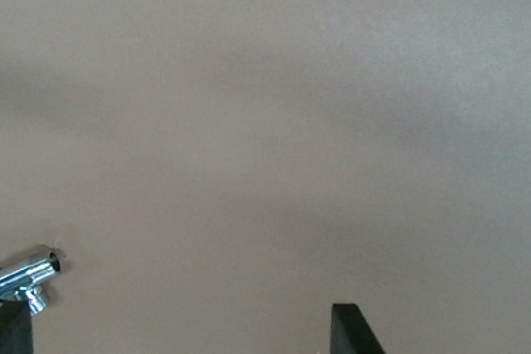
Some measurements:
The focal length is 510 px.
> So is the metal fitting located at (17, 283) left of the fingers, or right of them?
left
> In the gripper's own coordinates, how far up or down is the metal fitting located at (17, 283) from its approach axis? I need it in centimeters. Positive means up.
-5.2
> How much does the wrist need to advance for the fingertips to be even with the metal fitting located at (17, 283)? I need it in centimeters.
17.6
